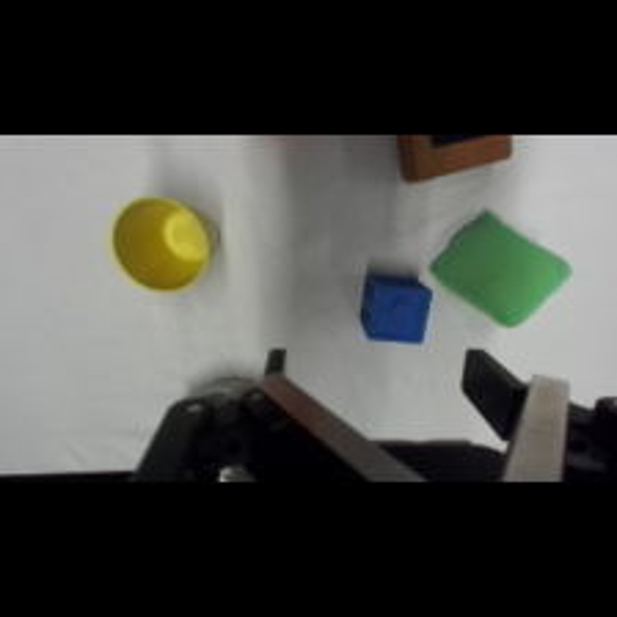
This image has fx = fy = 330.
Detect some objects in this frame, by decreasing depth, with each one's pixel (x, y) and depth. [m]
yellow cup: [158, 243]; 0.336 m
green bean bag: [488, 265]; 0.331 m
blue cube: [395, 309]; 0.324 m
brown wooden frame: [420, 158]; 0.295 m

